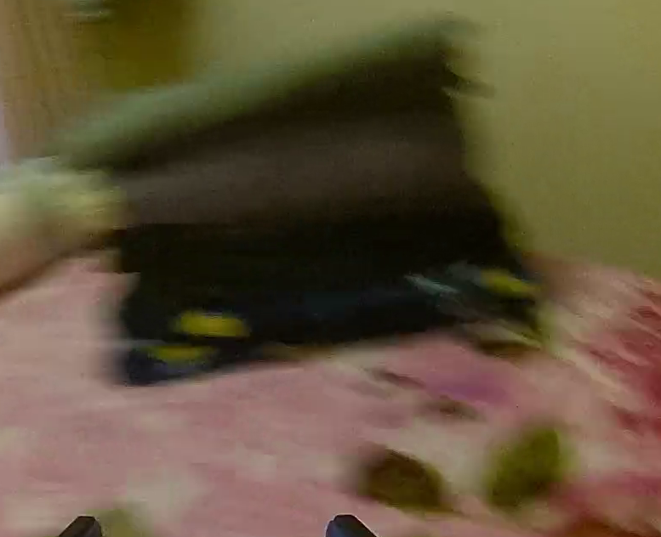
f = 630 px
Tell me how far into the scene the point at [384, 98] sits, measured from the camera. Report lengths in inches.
15.0 inches
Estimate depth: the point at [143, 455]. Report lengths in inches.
12.9 inches
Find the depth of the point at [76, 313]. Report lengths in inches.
23.1 inches
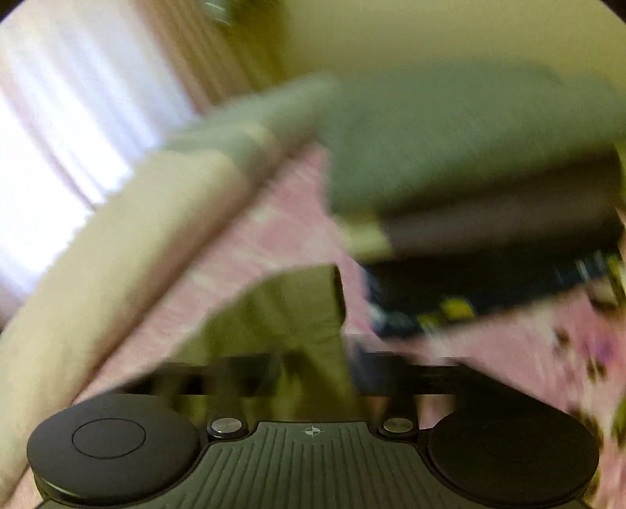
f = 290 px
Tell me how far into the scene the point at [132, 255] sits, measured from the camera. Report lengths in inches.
18.3 inches
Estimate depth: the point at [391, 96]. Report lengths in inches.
8.8 inches
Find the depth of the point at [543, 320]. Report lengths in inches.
9.0 inches
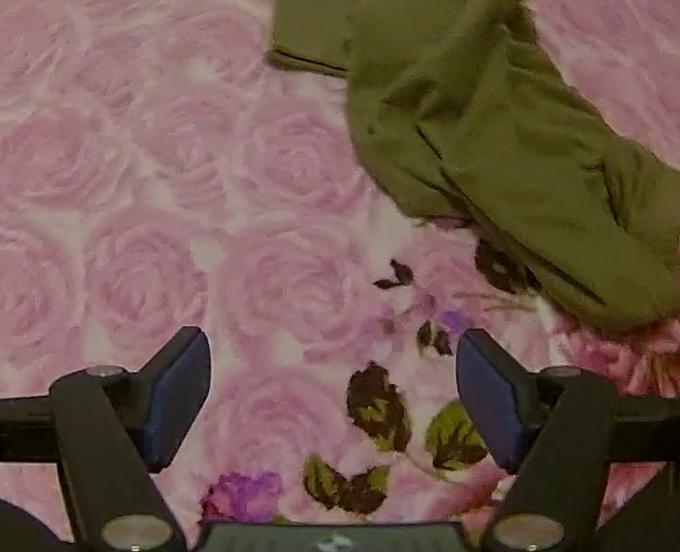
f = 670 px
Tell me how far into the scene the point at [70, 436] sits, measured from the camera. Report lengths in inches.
3.3 inches
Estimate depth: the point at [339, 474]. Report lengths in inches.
17.0 inches
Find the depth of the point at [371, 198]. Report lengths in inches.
20.4 inches
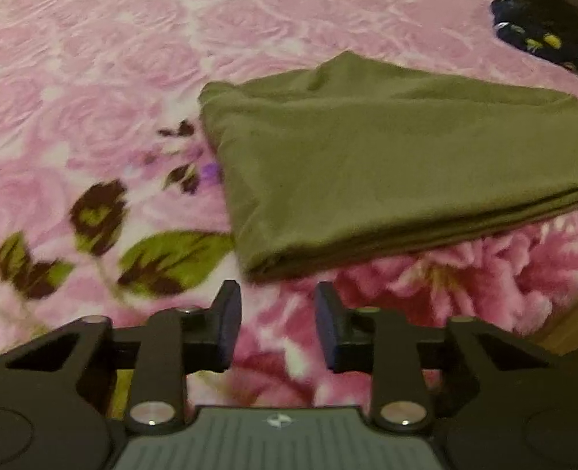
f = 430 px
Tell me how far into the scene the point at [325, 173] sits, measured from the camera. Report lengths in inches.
11.2 inches
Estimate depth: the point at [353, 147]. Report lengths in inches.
12.1 inches
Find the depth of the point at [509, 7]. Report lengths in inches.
21.5 inches
